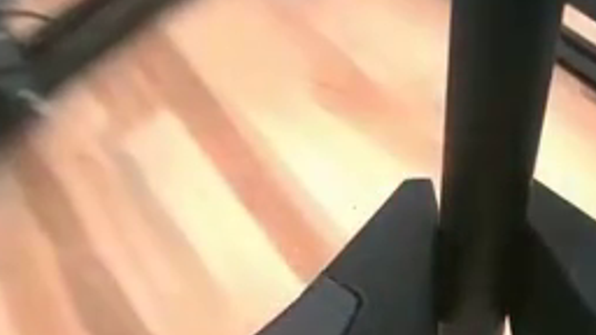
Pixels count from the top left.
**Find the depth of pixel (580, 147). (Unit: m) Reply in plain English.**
The distance between the lens and pixel (580, 147) is 0.462 m.

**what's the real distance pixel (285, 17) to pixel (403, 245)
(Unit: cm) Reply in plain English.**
The estimated distance from pixel (403, 245) to pixel (285, 17) is 57.0 cm.

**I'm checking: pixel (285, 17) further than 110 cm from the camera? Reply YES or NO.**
NO

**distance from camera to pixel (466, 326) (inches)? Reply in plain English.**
Seen from the camera, pixel (466, 326) lies at a depth of 3.7 in.

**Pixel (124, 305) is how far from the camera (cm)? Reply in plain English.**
Pixel (124, 305) sits 53.9 cm from the camera.

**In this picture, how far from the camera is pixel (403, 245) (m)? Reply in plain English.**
Pixel (403, 245) appears at a camera distance of 0.083 m.

